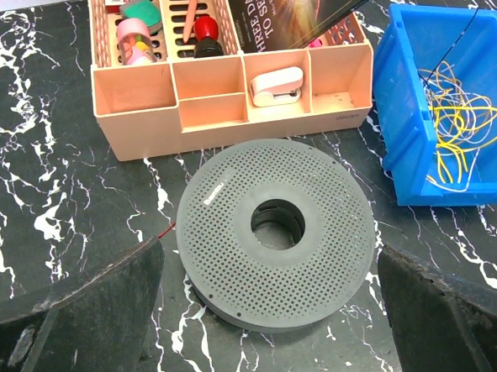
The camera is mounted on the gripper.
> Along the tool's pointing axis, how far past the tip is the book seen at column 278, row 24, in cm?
approximately 37.2 cm
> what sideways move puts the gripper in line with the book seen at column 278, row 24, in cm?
right 0.9 cm
